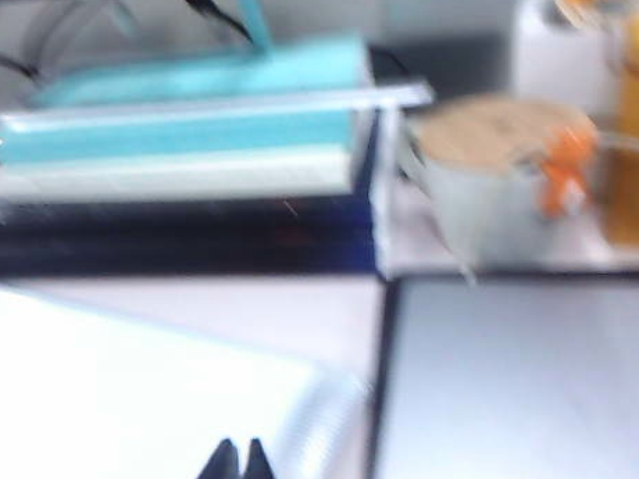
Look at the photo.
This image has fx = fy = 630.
Input: What depth would a depth sensor at the camera report for the surface at <472, 386>?
Output: 28.0 centimeters
Input: Camera-to-surface at <510, 110> range?
Output: 39.9 centimeters
Input: How far do you reckon the surface at <10, 102> is from the surface at <267, 300>?
Output: 44.6 centimeters
Input: The surface at <510, 110> is how far from the surface at <521, 296>?
Output: 13.4 centimeters
Input: Let me know the depth of the surface at <267, 300>.
Output: 39.1 centimeters
